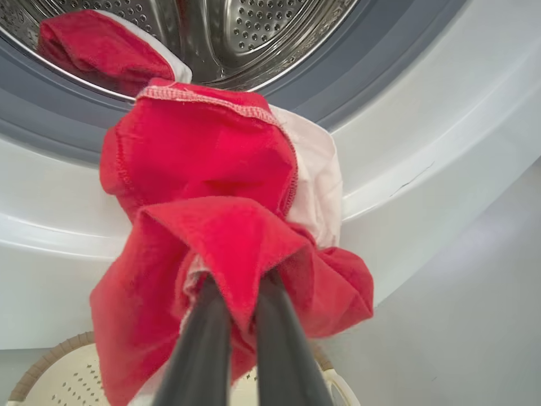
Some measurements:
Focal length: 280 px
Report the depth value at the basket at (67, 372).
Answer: Roughly 25.0 centimeters
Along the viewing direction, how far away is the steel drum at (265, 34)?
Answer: Roughly 44.4 centimeters
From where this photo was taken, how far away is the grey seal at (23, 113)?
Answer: Roughly 13.8 centimeters
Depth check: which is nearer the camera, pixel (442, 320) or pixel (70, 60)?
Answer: Pixel (70, 60)
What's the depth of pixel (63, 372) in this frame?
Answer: Roughly 24.5 centimeters
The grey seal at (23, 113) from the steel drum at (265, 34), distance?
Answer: Roughly 40.3 centimeters
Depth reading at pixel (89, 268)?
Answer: Roughly 21.8 centimeters
